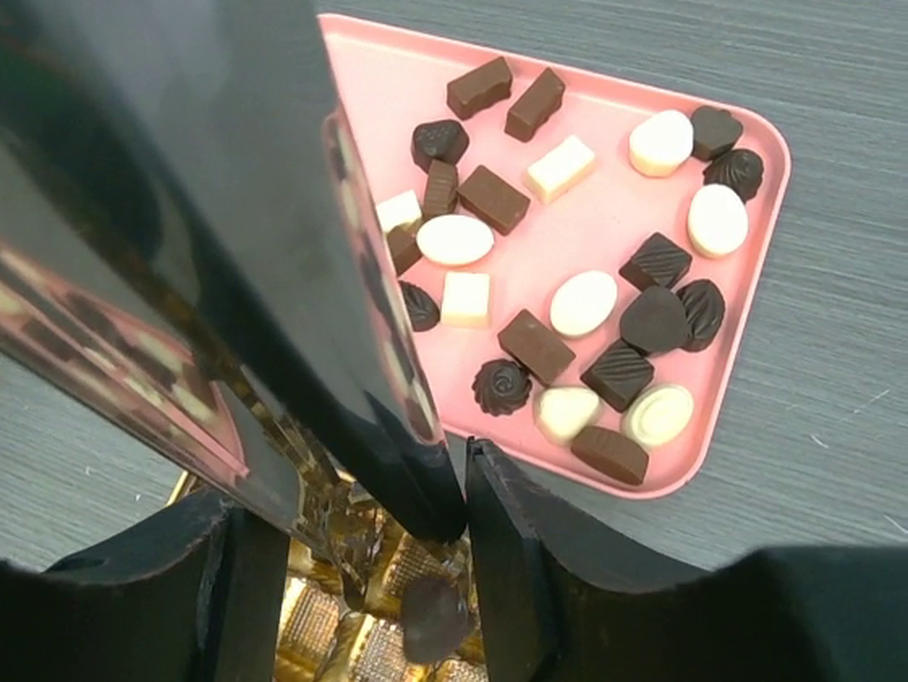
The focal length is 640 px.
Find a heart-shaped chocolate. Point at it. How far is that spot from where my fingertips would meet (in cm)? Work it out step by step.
Where the fingertips would meet: pixel (380, 453), depth ≈ 14.9 cm
Heart-shaped chocolate: pixel (654, 324), depth ≈ 30.7 cm
Forward = object depth - fingertip depth = 30.7 - 14.9 = 15.8 cm
Right of the fingertips ≈ 13.0 cm
Down from the fingertips ≈ -4.3 cm
Distance = √(forward² + right² + down²) = √(15.8² + 13.0² + (-4.3)²) = 20.9 cm
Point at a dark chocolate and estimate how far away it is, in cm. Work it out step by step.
Position in the image: (504, 384)
Opposite edges: (485, 363), (516, 409)
Span in pixels = √((516 - 485)² + (409 - 363)²) = 55 px
Physical span ≈ 2.8 cm
Distance = focal length · physical span / span in pixels = 640 · 2.8 / 55 = 32.6 cm
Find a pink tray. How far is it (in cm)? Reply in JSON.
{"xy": [395, 73], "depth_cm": 38.4}
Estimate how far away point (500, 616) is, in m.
0.10
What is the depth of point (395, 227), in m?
0.34
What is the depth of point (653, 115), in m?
0.35
